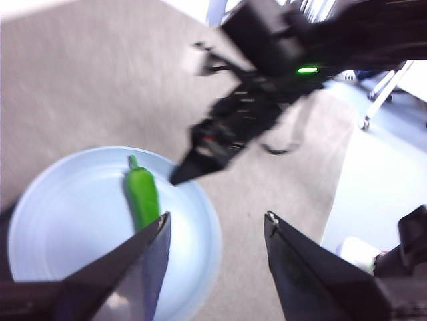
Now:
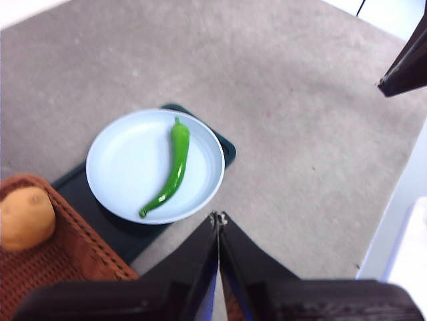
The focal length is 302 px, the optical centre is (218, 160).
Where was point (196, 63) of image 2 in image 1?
[124, 105]
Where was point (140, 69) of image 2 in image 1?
[59, 110]
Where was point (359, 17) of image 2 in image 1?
hidden
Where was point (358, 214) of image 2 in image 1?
hidden
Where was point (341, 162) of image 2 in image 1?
[275, 207]
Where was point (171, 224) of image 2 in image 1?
hidden
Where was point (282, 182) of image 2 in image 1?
[219, 233]
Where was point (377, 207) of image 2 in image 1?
hidden
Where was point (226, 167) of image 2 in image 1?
hidden
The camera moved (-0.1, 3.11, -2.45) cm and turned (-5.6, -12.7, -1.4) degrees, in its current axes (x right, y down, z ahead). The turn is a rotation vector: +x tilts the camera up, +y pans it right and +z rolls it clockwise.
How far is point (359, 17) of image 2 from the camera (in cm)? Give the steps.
Match in image 1: hidden, so can't triangulate
Depth ≈ 79.7 cm
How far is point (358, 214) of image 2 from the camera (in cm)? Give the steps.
Match in image 1: hidden, so can't triangulate
Depth ≈ 47.3 cm
